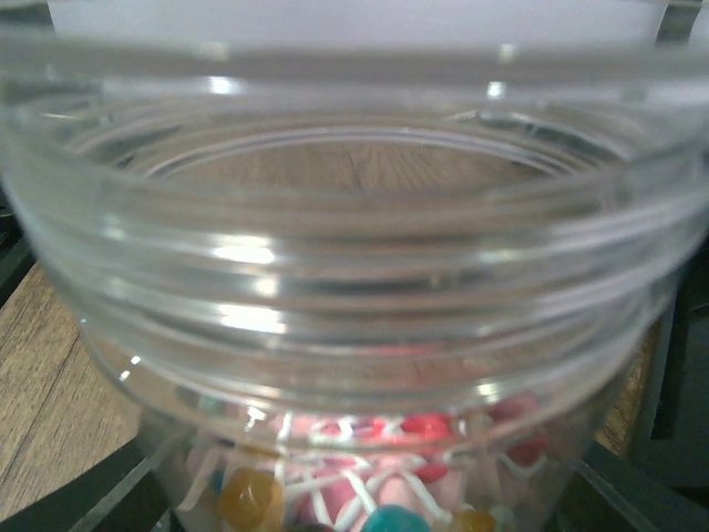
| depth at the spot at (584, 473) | 2 inches |
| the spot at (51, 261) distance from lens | 9 inches |
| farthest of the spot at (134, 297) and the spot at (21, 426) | the spot at (134, 297) |
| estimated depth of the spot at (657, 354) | 5 inches |
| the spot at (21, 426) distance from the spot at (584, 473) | 7 inches |
